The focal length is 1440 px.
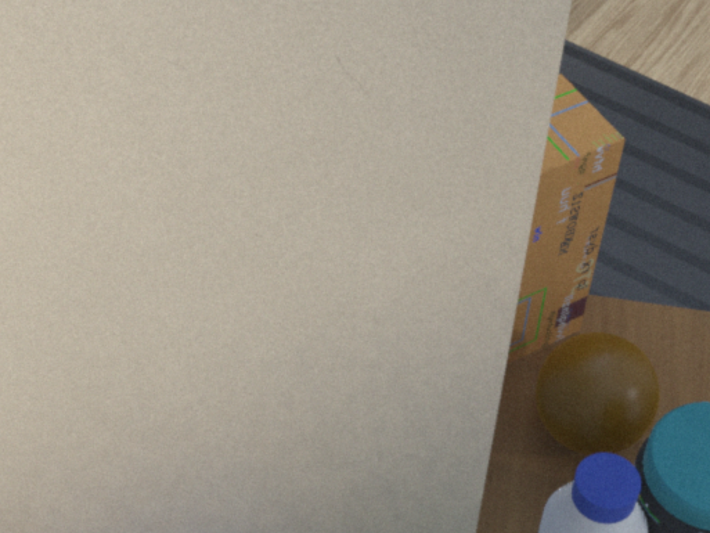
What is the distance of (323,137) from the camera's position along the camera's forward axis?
32.7 centimetres

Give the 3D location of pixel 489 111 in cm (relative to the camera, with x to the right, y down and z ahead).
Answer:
(2.9, -3.4, 31.4)

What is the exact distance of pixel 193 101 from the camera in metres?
0.32

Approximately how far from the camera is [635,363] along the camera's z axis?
76.7 cm

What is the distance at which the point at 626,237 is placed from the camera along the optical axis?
918 mm

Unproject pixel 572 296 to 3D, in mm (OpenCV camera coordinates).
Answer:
(126, 18, 830)

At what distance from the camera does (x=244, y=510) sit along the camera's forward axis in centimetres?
45.1

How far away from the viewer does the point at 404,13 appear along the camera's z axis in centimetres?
29.7

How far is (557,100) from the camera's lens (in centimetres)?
76.1

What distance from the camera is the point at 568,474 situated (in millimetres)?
796

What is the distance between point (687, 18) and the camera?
6.885ft

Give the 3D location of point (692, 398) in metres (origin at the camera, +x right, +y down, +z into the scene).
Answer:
(0.197, 0.077, 0.833)
